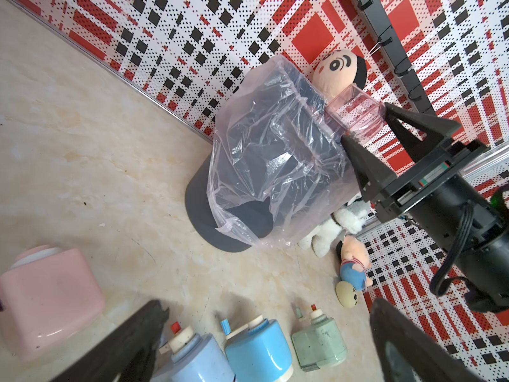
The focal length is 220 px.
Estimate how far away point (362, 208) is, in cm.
57.9
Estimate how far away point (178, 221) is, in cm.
39.2
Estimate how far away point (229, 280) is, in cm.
40.3
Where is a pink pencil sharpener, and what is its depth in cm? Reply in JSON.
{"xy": [51, 300], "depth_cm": 17.4}
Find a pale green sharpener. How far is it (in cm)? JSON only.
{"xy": [320, 348], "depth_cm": 38.8}
